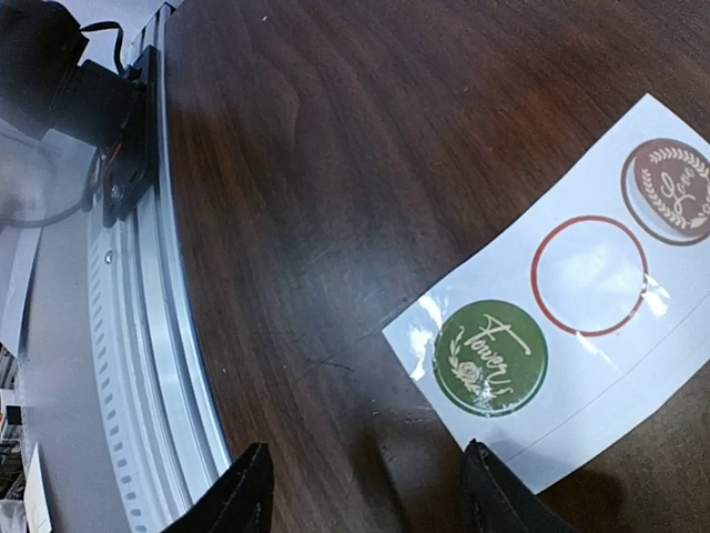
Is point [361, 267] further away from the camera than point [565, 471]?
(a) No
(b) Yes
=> b
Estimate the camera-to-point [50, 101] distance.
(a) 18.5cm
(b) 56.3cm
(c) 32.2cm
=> a
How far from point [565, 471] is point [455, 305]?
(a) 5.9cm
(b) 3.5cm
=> a
